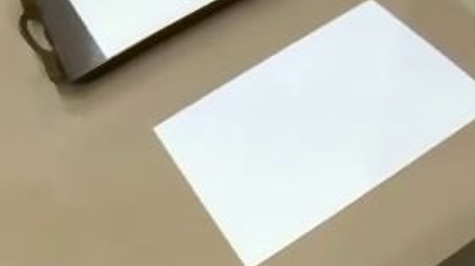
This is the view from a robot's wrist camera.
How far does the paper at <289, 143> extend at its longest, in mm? 293 mm end to end.
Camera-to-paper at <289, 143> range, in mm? Maybe 603 mm.
